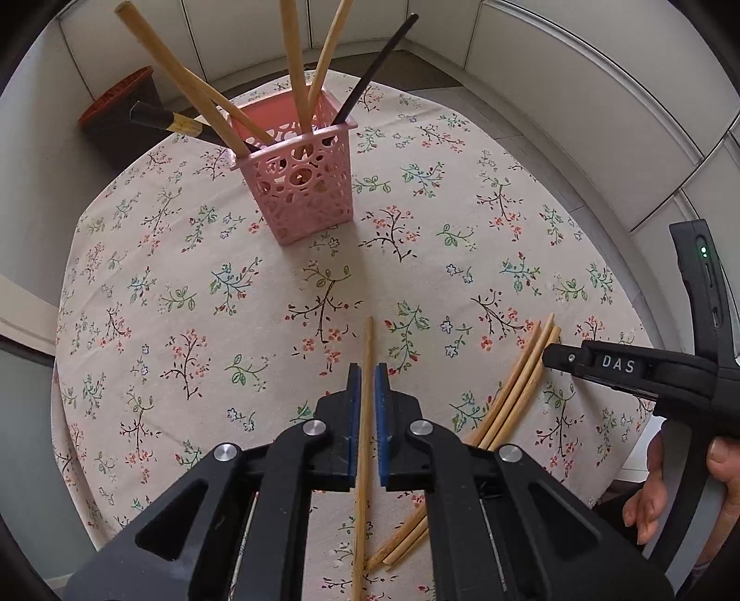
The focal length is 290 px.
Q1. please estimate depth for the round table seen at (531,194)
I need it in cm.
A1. 26

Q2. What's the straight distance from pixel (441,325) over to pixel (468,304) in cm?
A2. 3

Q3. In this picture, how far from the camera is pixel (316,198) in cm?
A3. 20

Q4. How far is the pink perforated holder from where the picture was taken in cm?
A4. 18

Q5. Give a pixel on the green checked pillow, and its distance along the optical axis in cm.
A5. not visible

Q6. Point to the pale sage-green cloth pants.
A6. no pale sage-green cloth pants in view

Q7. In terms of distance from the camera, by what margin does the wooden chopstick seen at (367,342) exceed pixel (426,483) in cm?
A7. 14

